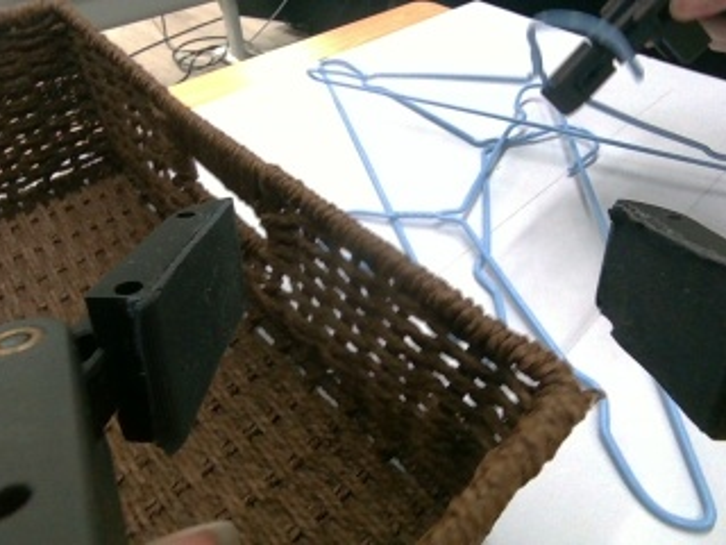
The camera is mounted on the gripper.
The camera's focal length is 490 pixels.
**Question:** Where along the depth axis is the spot at (566, 121), counting from the camera? Round it. Spell it out.
**Answer:** Seventeen inches

**Question:** Say the depth of the spot at (164, 126). Round it. Spell it out.
**Answer:** Ten inches

**Question:** For the spot at (466, 332) and the spot at (640, 148), which is farther from the camera?
**Answer:** The spot at (640, 148)

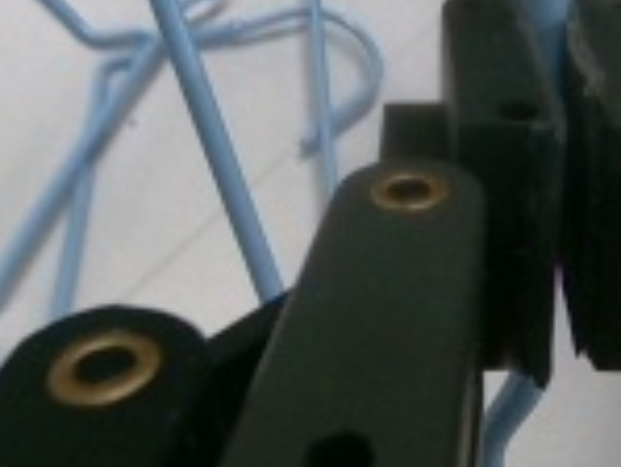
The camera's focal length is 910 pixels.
**Question:** Where along the depth axis is the spot at (406, 277), counting from the camera? Round it. Spell it out.
**Answer:** Three inches

**Question:** Say the depth of the spot at (606, 385). Round it. Spell it out.
**Answer:** Twelve inches

**Question:** For the spot at (35, 260) and the spot at (327, 268), which is farther from the camera?
**Answer:** The spot at (35, 260)

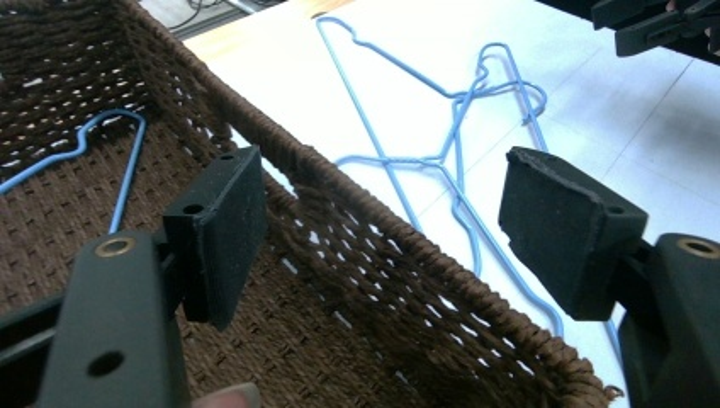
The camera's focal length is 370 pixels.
**Question:** Where along the depth axis is the spot at (175, 162), counting from the camera? Round it. Spell it out.
**Answer:** Twelve inches

**Question:** Say the depth of the spot at (656, 330). Round it. Spell it out.
**Answer:** Three inches

**Question:** For the spot at (136, 289) and the spot at (376, 291), which is farther from the camera?
**Answer:** The spot at (376, 291)

